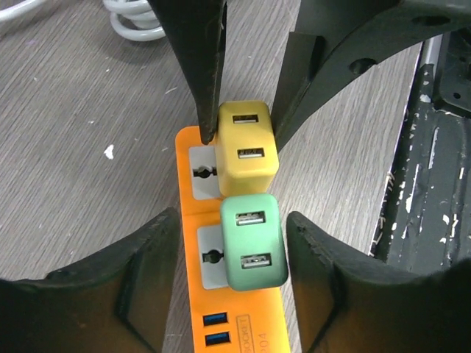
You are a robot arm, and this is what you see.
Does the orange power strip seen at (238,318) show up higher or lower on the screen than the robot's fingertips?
The orange power strip seen at (238,318) is lower in the frame.
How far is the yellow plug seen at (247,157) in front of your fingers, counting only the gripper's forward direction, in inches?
The yellow plug seen at (247,157): 0.7 inches.
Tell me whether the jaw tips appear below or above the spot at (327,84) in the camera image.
In the camera image, the jaw tips are below the spot at (327,84).
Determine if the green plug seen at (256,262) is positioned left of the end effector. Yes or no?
no
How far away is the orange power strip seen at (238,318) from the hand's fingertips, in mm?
About 53 millimetres straight-line.
